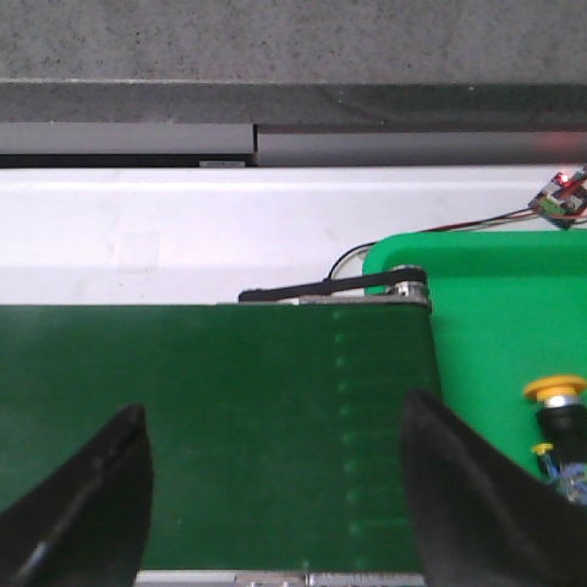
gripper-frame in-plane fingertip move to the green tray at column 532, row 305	Right by 18 centimetres, then down by 10 centimetres.
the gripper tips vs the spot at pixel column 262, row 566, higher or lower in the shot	Higher.
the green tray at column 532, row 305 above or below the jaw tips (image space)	Above.
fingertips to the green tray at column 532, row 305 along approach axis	30 centimetres.
